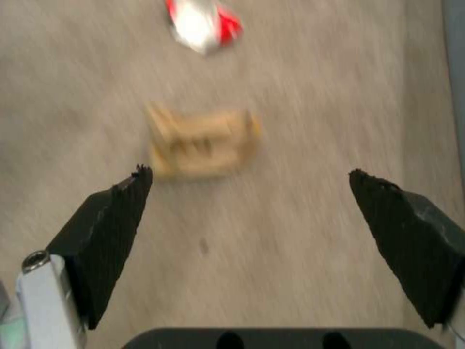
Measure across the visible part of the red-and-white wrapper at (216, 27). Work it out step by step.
Actual size ≈ 15.0 cm
Edges: (172, 27), (242, 27)
Apparent size = 242 − 172 = 70 px
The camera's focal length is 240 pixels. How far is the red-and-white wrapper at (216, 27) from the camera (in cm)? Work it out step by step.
Distance from the camera = focal length × actual size / apparent size = 240 × 15.0 / 70 = 51.4 cm
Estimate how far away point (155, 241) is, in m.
0.323
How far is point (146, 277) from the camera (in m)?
0.304
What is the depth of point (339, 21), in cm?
62.7
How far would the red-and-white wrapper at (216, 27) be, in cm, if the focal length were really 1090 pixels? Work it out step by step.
Distance from the camera = focal length × actual size / apparent size = 1090 × 15.0 / 70 = 233.6 cm
